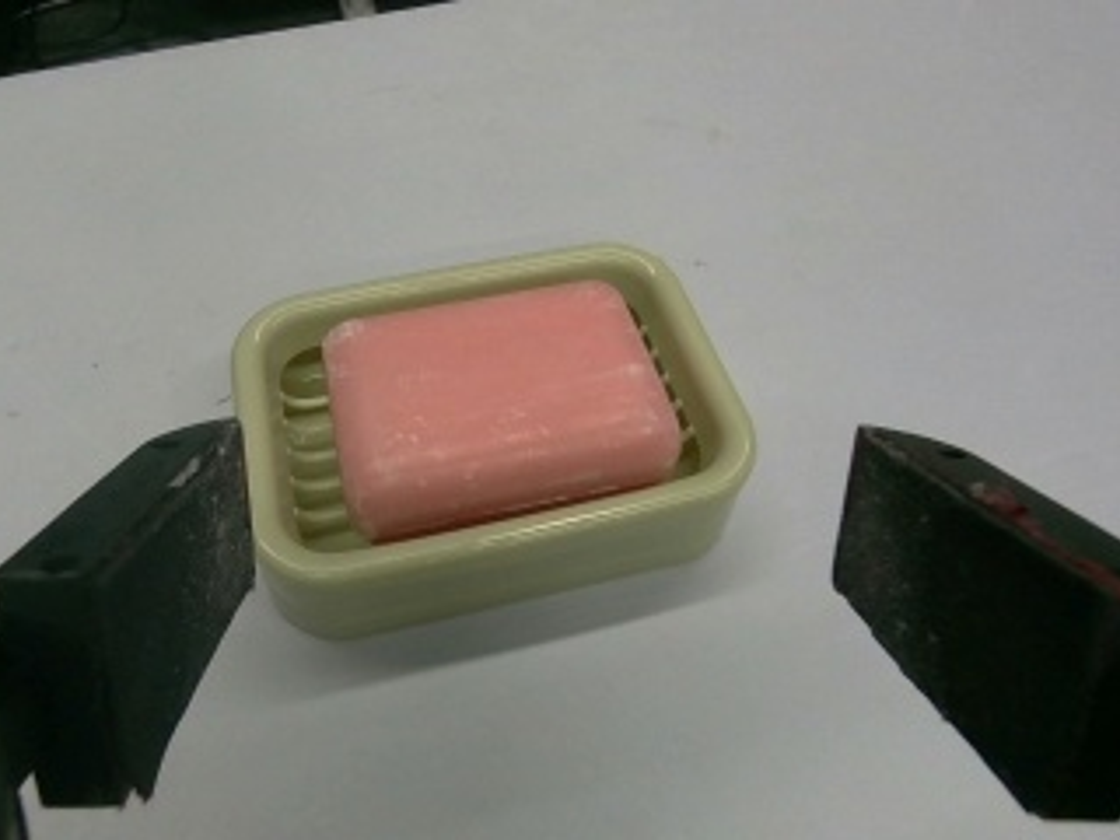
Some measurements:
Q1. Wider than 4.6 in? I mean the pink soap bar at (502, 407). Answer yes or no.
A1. no

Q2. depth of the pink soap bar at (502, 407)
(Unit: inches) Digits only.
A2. 6.7

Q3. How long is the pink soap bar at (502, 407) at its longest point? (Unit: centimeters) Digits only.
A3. 7.5

